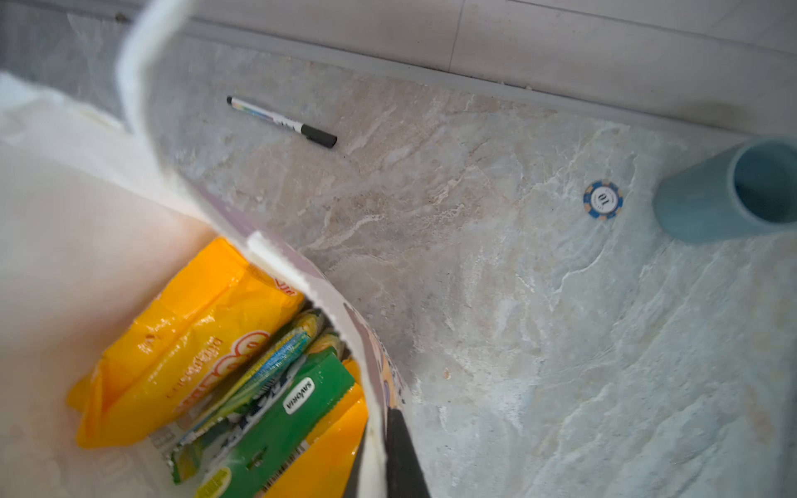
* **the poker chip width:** 4.2 cm.
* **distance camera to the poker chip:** 30.8 cm.
